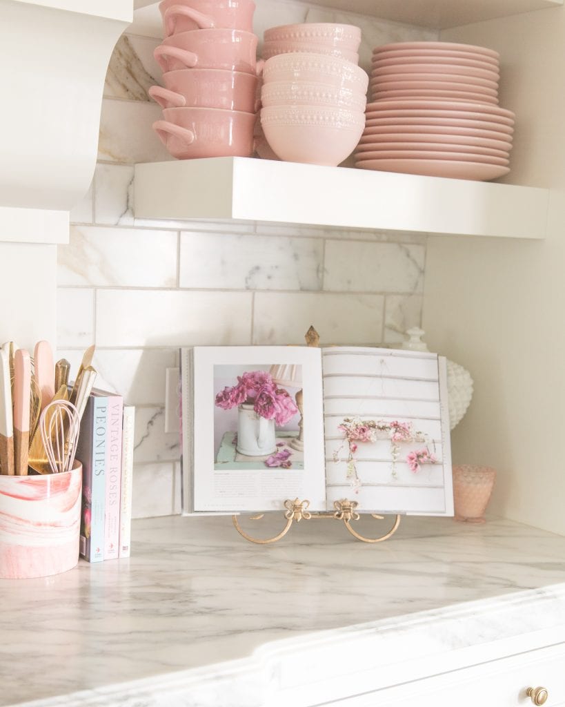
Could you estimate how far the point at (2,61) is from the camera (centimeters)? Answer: 181 centimeters
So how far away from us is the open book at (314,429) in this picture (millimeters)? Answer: 2197 millimeters
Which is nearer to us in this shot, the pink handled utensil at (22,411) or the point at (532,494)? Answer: The pink handled utensil at (22,411)
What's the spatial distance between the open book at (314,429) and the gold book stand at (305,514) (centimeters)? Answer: 14 centimeters
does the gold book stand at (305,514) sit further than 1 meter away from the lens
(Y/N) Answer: Y
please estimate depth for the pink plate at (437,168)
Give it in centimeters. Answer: 219 centimeters
